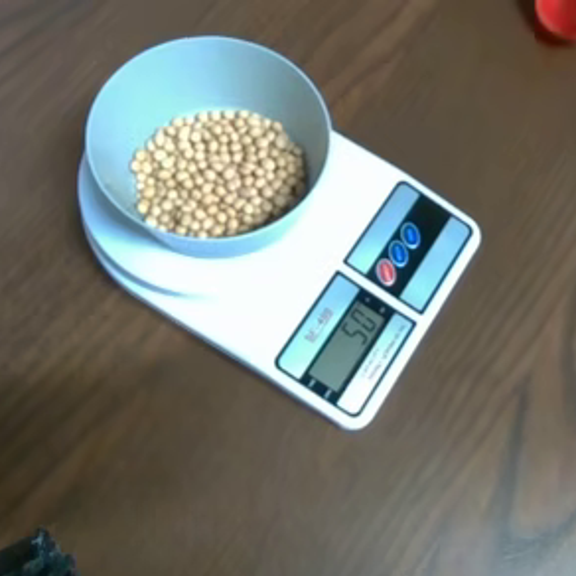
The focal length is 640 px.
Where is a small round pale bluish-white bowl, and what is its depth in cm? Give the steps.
Position in the image: (194, 75)
Edges: (117, 71), (303, 210)
Apparent span = √((303 − 117)² + (210 − 71)²) = 232 px
Real span ≈ 11.5 cm
Depth = focal length × real span ÷ apparent span = 640 × 11.5 ÷ 232 = 31.7 cm
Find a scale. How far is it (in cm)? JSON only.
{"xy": [318, 308], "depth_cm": 36.3}
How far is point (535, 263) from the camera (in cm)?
41.3
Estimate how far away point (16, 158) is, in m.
0.392
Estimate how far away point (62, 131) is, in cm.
40.2
